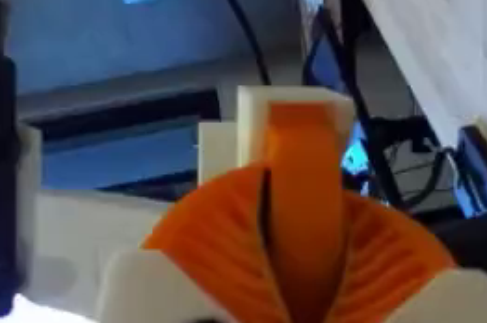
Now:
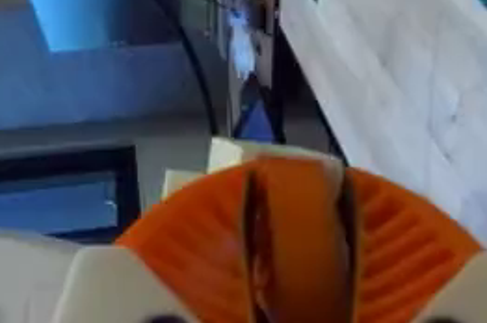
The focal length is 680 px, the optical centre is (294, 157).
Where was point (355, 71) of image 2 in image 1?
out of view
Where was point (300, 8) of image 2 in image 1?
out of view
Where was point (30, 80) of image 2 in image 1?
[111, 34]
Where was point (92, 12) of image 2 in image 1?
out of view
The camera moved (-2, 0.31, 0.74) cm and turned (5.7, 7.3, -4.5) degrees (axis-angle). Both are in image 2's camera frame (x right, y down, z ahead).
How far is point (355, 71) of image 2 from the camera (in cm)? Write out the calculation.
Match in image 1: out of view, so can't triangulate
Estimated depth ≈ 61.7 cm
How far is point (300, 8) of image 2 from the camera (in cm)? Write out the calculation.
Match in image 1: out of view, so can't triangulate
Estimated depth ≈ 80.6 cm
